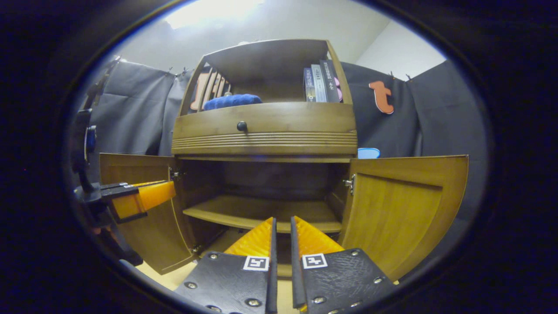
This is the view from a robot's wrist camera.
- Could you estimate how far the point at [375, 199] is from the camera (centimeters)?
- About 19.4 cm
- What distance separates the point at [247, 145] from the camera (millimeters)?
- About 317 mm
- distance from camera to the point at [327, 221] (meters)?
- About 0.371 m
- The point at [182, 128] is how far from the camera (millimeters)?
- About 346 mm
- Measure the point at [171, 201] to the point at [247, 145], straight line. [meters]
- About 0.310 m
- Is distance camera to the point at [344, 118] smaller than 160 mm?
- No
